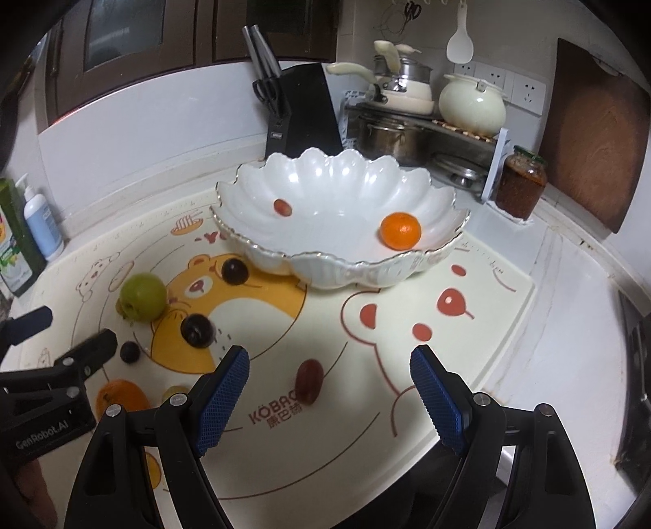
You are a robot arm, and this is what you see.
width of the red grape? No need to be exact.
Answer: 2 centimetres
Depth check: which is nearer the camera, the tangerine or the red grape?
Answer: The red grape
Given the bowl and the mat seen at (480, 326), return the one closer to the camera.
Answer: The bowl
